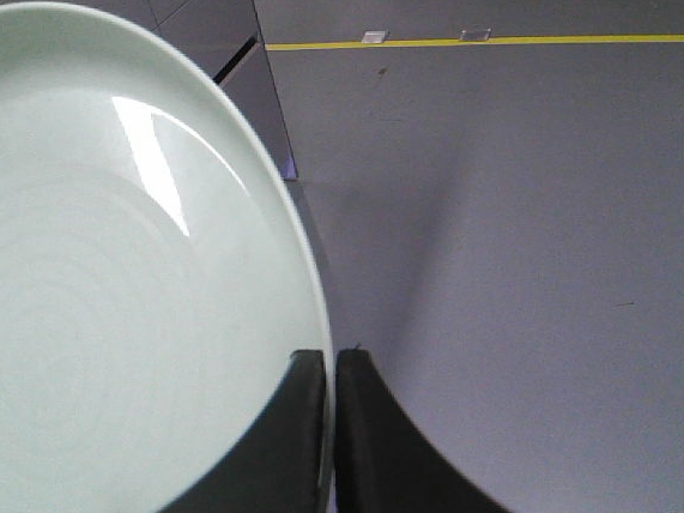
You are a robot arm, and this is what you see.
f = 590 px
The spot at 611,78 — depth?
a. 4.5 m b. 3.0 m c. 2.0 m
c
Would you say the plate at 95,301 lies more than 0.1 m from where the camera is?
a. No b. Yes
b
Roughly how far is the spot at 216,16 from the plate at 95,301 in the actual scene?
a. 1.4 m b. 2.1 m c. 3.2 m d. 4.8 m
a
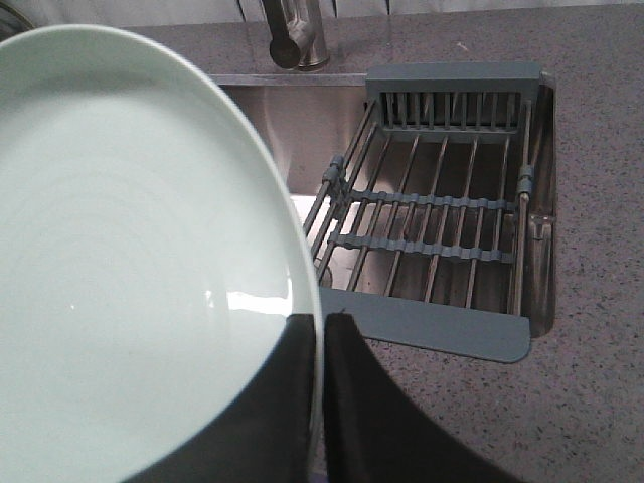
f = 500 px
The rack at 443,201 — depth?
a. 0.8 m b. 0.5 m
b
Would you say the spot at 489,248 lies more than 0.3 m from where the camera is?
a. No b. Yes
b
